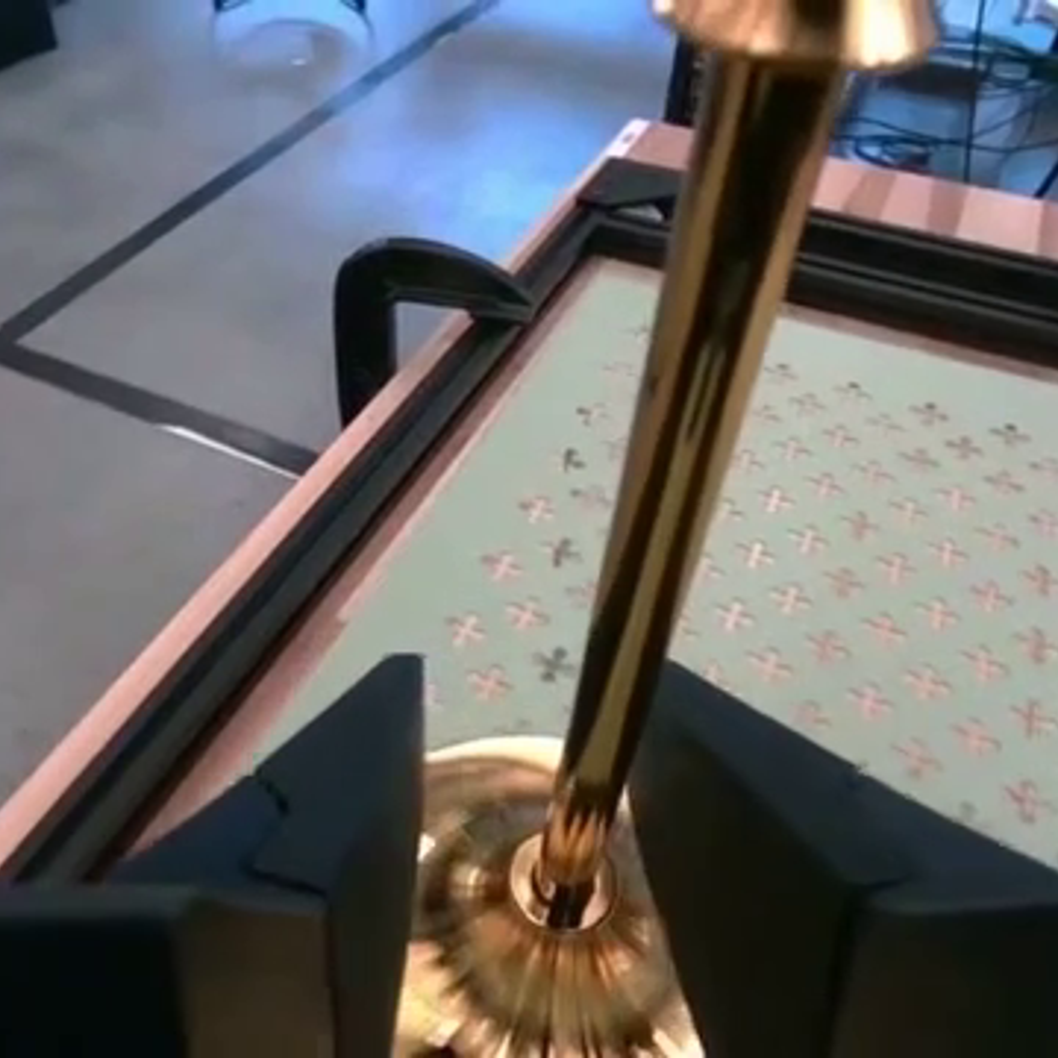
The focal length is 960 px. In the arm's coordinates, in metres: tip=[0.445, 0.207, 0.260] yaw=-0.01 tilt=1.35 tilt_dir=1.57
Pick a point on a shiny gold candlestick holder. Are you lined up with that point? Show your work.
Shiny gold candlestick holder: at (671, 501)
Going straight down, the gripper lands at: (532, 836)
Offset right in the picture ~ 0.009 m
Offset up in the picture ~ -0.022 m (measured in the arm's xy plane; from this camera angle, the point appears above the landing spot)
Picture right, in the arm's axes = (cos(yaw), sin(yaw)) = (cos(-0.01), sin(-0.01)) = (1.000, -0.010)
Picture up, in the arm's axes = (-sin(yaw), cos(yaw)) = (0.010, 1.000)
Move = offset right * picture right + offset up * picture up = 0.009 * (1.000, -0.010) + (-0.022) * (0.010, 1.000) = (0.009, -0.022) m
Target = tip + move = (0.445, 0.207) + (0.009, -0.022) = (0.454, 0.185) m
Length of the move = sqrt(0.009**2 + (-0.022)**2) = 0.024 m
Lined up (within 0.02 m)? 0.024 >= 0.02, so no
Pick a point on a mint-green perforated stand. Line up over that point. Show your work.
Mint-green perforated stand: at (1024, 559)
Going straight down, the gripper lands at: (532, 836)
Offset right in the picture ~ 0.095 m
Offset up in the picture ~ 0.063 m
Picture right, in the arm's axes = (cos(yaw), sin(yaw)) = (cos(-0.01), sin(-0.01)) = (1.000, -0.010)
Picture up, in the arm's axes = (-sin(yaw), cos(yaw)) = (0.010, 1.000)
Move = offset right * picture right + offset up * picture up = 0.095 * (1.000, -0.010) + 0.063 * (0.010, 1.000) = (0.096, 0.062) m
Target = tip + move = (0.445, 0.207) + (0.096, 0.062) = (0.541, 0.269) m
Length of the move = sqrt(0.096**2 + 0.062**2) = 0.114 m
Lined up already (within 0.02 m)? 0.114 >= 0.02, so no
